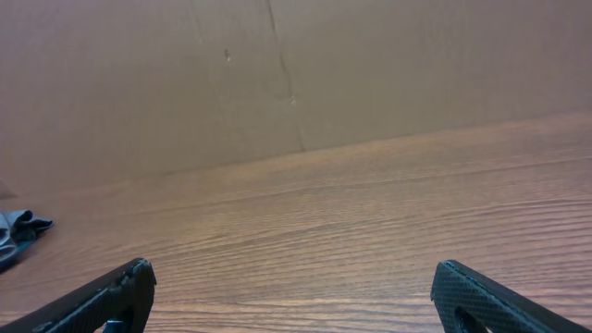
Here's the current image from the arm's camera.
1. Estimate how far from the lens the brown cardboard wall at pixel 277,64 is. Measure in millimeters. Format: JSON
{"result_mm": 565}
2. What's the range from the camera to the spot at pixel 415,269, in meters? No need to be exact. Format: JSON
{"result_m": 0.31}
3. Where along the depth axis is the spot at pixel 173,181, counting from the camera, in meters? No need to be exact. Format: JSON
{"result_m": 0.67}
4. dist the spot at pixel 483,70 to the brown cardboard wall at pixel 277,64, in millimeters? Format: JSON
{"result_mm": 369}
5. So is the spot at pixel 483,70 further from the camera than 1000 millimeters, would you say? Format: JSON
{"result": false}
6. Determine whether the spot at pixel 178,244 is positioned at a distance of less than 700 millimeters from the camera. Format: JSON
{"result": true}
